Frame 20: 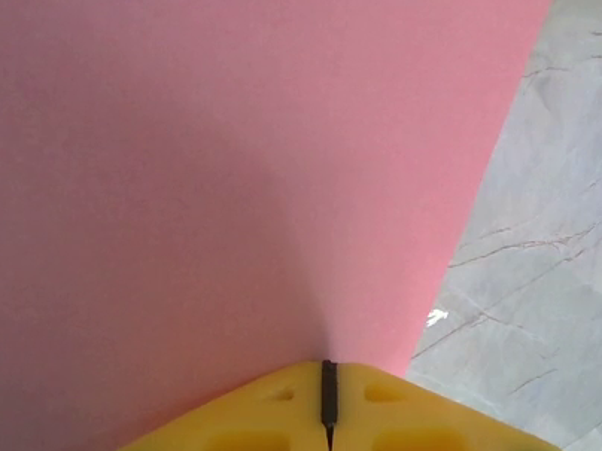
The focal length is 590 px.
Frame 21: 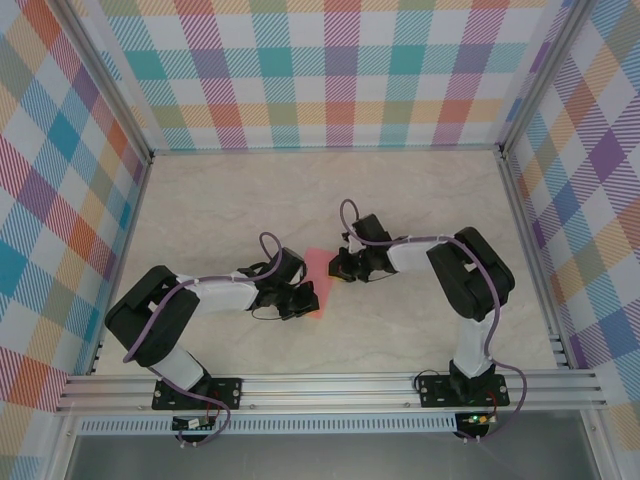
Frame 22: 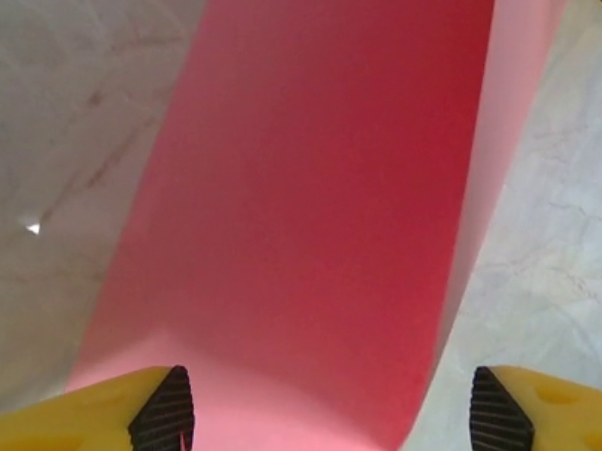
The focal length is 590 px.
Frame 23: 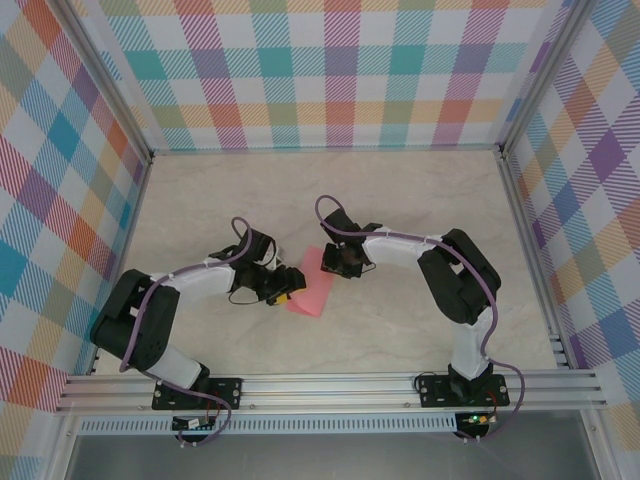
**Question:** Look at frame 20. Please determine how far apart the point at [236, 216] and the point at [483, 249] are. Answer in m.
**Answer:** ~0.055 meters

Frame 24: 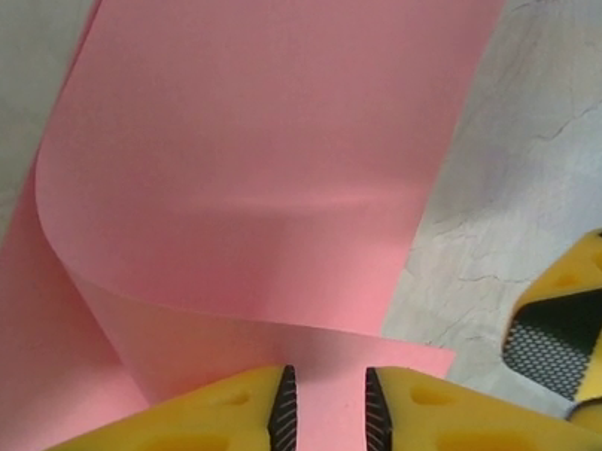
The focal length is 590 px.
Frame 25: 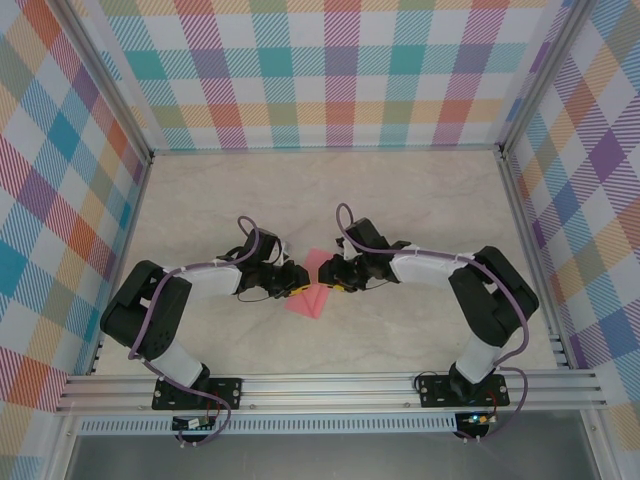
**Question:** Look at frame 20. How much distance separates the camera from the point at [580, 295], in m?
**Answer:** Approximately 0.141 meters.

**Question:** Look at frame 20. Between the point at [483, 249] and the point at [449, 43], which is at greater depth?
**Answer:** The point at [483, 249], it's more distant.

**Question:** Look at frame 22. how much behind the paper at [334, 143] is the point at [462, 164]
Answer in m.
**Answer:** Around 0.030 meters, I think.

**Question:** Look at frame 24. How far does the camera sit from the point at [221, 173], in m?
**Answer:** Its depth is about 0.100 meters.

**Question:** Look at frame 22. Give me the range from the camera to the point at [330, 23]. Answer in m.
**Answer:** 0.098 meters or so.

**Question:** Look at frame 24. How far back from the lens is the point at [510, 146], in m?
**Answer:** The depth is 0.177 meters.

